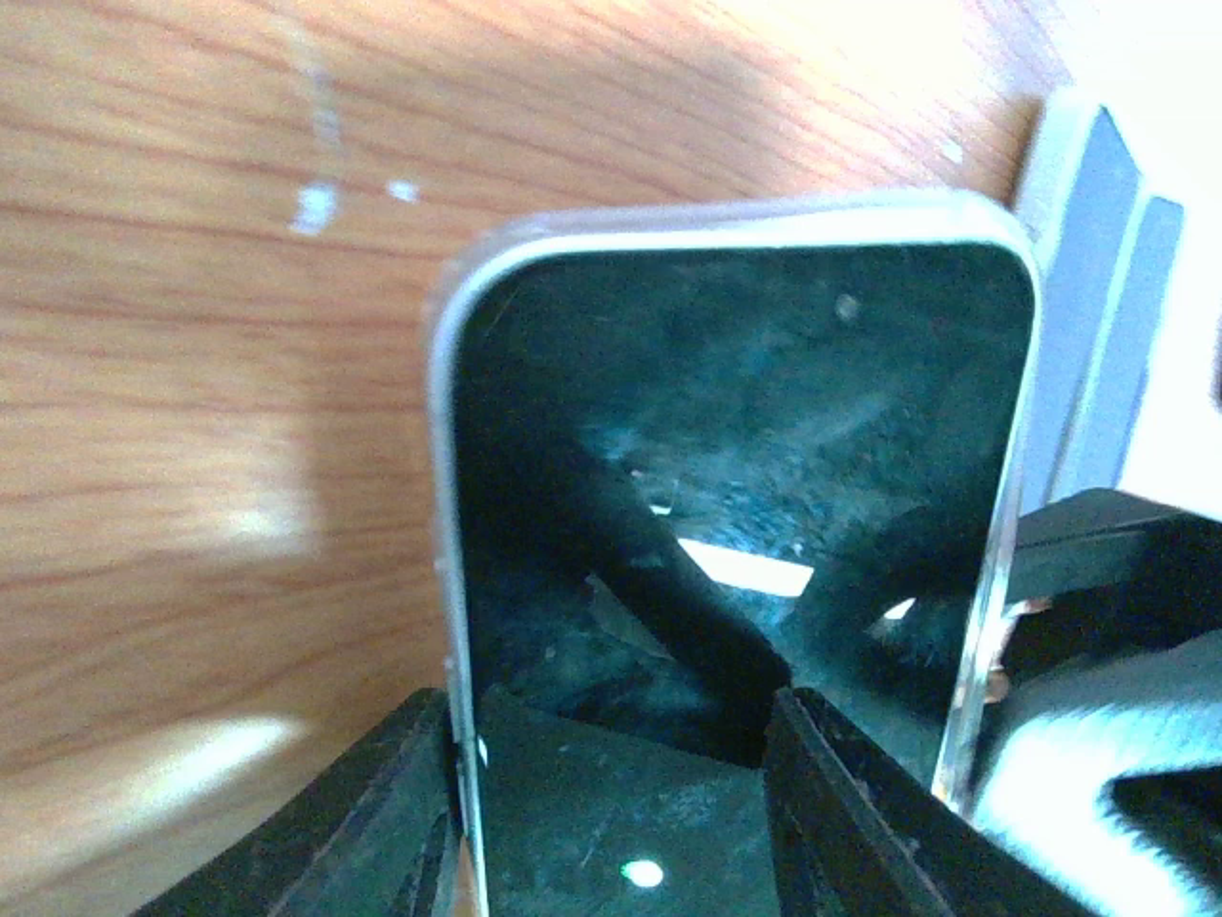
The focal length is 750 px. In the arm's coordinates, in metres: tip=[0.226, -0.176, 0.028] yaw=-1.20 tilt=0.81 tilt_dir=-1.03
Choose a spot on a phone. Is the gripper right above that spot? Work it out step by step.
Phone: pixel (728, 425)
Spot straight below the gripper: (615, 734)
Gap right in the image: about 0.008 m
Gap up in the image: about 0.041 m
Image right, in the arm's axes = (cos(yaw), sin(yaw)) = (cos(-1.20), sin(-1.20)) = (0.362, -0.932)
Image up, in the arm's axes = (-sin(yaw), cos(yaw)) = (0.932, 0.362)
Move = gap right * image right + gap up * image up = 0.008 * (0.362, -0.932) + 0.041 * (0.932, 0.362) = (0.041, 0.007) m
Target = tip + move = (0.226, -0.176) + (0.041, 0.007) = (0.267, -0.169) m
Distance to move = sqrt(0.041^2 + 0.007^2) = 0.042 m
Lined up (within 0.02 m)? 0.042 >= 0.02, so no
